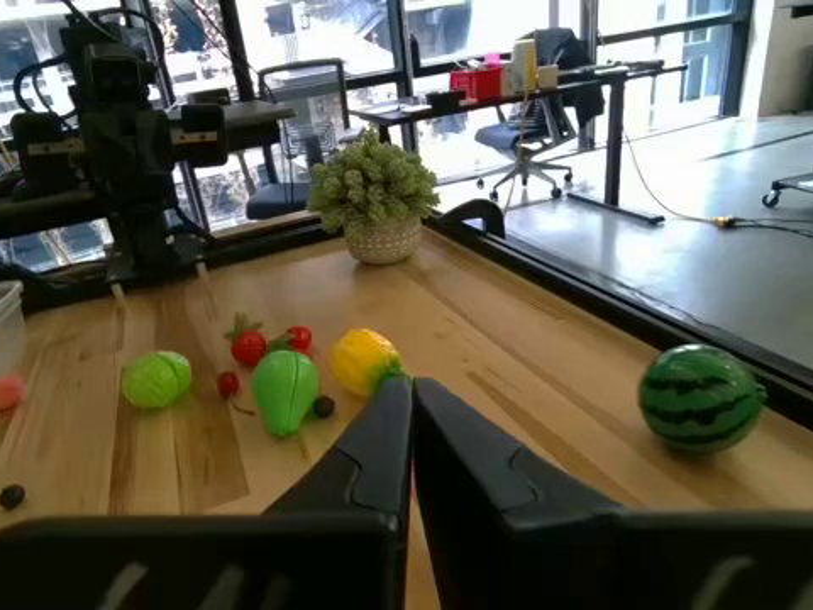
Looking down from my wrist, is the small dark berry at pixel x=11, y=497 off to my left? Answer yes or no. Yes.
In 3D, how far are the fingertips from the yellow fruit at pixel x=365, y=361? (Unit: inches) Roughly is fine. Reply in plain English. Right now, the yellow fruit at pixel x=365, y=361 is 12 in from the gripper tips.
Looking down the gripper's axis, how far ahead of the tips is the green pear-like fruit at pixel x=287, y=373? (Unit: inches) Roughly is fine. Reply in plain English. Depth-wise, along the approach, the green pear-like fruit at pixel x=287, y=373 lies in front of the fingers by 10 in.
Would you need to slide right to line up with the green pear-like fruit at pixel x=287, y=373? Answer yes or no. No.
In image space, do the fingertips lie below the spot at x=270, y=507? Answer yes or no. No.
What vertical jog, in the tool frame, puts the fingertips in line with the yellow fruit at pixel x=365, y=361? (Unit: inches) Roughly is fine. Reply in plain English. The gripper's vertical error to the yellow fruit at pixel x=365, y=361, expressed in its own frame, is 5 in down.
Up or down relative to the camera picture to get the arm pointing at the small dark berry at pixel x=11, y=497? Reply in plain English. As shown by the wrist cam, the gripper reaches the small dark berry at pixel x=11, y=497 in aim by moving down.
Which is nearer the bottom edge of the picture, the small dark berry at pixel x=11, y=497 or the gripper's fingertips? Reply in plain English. The small dark berry at pixel x=11, y=497 is nearer the bottom of the picture than the gripper's fingertips.
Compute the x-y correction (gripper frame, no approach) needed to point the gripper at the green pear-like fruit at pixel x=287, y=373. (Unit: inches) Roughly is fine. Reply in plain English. In the end effector's frame, pointing the fingers straight at the green pear-like fruit at pixel x=287, y=373 calls for a shift of 3 in left and 5 in down.
